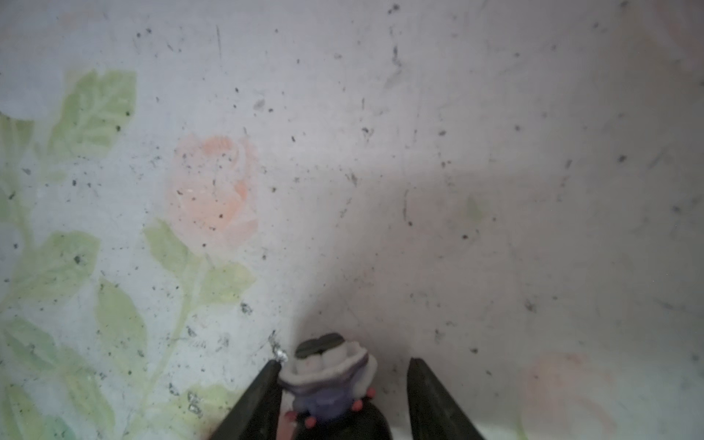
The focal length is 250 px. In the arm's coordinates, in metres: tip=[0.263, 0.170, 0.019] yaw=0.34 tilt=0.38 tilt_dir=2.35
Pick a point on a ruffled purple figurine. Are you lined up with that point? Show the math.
Ruffled purple figurine: at (327, 376)
Going straight down, the gripper lands at: (342, 373)
Gap right in the image ≈ -0.003 m
Gap up in the image ≈ 0.007 m
Image right, in the arm's axes = (cos(yaw), sin(yaw)) = (cos(0.34), sin(0.34)) = (0.943, 0.333)
Image up, in the arm's axes = (-sin(yaw), cos(yaw)) = (-0.333, 0.943)
Move = gap right * image right + gap up * image up = -0.003 * (0.943, 0.333) + 0.007 * (-0.333, 0.943) = (-0.005, 0.006) m
New position = tip + move = (0.263, 0.170) + (-0.005, 0.006) = (0.258, 0.176) m
Length of the move = sqrt((-0.005)^2 + 0.006^2) = 0.008 m
Lined up (within 0.02 m)? 0.008 < 0.02, so yes
